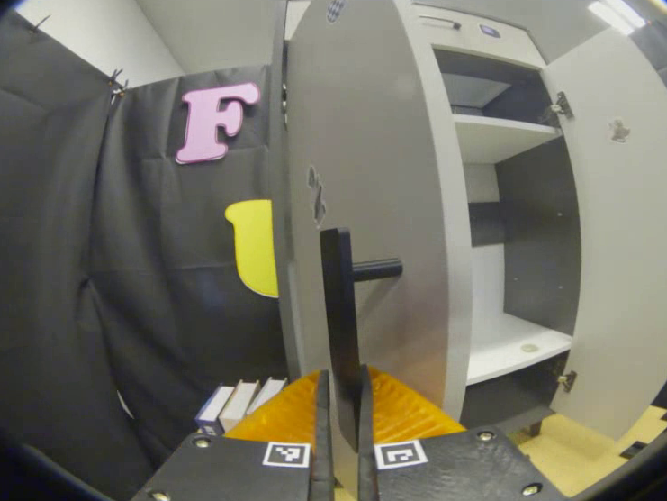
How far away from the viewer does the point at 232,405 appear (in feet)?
1.498

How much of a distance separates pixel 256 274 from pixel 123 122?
82.8 centimetres

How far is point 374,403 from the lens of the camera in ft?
0.322

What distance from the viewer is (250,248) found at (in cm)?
80.4

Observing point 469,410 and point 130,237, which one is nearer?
point 469,410

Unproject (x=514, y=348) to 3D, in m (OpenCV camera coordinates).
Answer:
(0.366, 0.235, 0.475)

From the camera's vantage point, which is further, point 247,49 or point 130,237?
point 247,49

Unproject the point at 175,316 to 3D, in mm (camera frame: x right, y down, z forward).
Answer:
(-500, 248, 801)

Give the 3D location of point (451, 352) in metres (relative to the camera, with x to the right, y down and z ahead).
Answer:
(0.044, 0.045, 0.097)

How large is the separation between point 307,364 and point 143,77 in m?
2.131

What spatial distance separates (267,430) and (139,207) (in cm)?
95.5

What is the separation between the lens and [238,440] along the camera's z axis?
0.072 meters

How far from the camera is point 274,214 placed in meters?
0.343

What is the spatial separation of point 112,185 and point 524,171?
4.014 ft

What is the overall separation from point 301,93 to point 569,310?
2.111 ft

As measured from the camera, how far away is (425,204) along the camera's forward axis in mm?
103

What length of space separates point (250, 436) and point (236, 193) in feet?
2.719

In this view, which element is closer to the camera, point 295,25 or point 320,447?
point 320,447

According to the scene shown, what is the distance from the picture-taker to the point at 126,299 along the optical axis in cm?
75.9

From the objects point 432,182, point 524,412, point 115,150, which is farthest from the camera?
point 115,150

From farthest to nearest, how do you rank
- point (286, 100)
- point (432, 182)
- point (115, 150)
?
point (115, 150) > point (286, 100) > point (432, 182)

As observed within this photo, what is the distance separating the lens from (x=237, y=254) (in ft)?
2.639

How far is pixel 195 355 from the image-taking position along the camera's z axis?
81.7 centimetres
